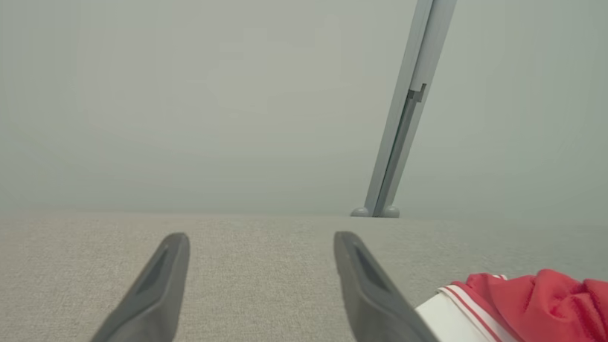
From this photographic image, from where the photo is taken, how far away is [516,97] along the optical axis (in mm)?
788

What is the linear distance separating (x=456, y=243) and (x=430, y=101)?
38.7cm

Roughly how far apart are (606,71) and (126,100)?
93.6cm

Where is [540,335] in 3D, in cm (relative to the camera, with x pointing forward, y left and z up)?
(24.7, -16.2, -11.2)

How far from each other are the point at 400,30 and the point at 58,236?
0.618m

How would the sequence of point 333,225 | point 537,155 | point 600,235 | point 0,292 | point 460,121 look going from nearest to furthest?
point 0,292
point 333,225
point 600,235
point 460,121
point 537,155

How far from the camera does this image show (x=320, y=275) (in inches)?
13.12

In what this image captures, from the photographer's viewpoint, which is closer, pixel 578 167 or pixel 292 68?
pixel 292 68

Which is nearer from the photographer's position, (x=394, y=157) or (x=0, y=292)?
(x=0, y=292)

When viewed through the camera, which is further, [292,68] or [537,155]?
[537,155]

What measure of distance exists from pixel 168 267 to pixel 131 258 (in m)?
0.270

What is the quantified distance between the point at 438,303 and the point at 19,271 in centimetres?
36.4

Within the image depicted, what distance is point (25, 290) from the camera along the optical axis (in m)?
0.258

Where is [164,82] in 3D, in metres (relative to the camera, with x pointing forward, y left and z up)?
(0.604, 0.230, 0.147)

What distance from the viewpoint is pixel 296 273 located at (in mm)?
333

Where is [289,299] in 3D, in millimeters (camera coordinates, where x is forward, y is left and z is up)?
(295, 12, -108)

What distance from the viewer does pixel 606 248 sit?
1.656 feet

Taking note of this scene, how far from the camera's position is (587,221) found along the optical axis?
3.153 ft

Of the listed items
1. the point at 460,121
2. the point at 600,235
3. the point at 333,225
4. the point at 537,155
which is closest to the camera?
the point at 333,225

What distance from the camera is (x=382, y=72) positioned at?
0.703 meters

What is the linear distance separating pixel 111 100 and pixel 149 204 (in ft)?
0.651

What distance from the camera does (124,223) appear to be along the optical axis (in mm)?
381

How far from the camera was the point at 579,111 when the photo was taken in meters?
0.832
